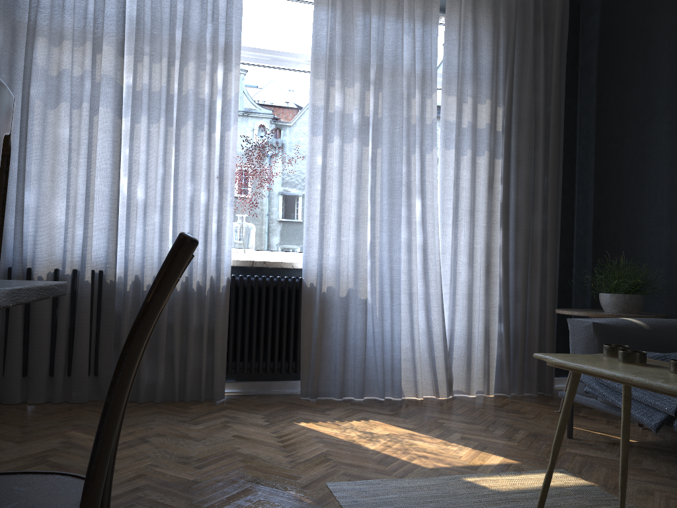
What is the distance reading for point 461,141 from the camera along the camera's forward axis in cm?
384

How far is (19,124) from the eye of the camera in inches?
127

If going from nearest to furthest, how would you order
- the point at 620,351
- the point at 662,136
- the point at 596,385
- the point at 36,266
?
the point at 620,351 → the point at 596,385 → the point at 36,266 → the point at 662,136

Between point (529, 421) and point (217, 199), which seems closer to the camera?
point (529, 421)

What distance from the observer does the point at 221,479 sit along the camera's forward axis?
7.05 ft

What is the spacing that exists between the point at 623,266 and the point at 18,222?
3.46 m

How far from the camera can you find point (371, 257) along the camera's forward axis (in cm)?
367

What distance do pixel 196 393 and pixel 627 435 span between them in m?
2.38

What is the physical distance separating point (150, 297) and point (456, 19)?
369 cm

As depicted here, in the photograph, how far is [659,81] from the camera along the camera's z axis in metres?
3.61

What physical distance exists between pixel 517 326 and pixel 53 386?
289 centimetres

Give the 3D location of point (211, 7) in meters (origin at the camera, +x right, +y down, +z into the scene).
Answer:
(-0.75, -1.51, 3.47)

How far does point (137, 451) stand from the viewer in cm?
244

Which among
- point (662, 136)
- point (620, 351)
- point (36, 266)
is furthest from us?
point (662, 136)

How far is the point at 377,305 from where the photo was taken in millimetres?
3663

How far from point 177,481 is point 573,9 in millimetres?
4182

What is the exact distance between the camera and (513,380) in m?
3.98

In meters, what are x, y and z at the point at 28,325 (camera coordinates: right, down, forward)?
(-1.70, 0.34, 3.21)

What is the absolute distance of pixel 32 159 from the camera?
10.6 feet

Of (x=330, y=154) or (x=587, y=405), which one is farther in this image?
(x=330, y=154)

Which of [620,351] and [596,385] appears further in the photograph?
[596,385]

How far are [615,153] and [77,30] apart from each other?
3.44 m

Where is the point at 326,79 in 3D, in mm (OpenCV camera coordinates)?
(-75, -1133, 3617)
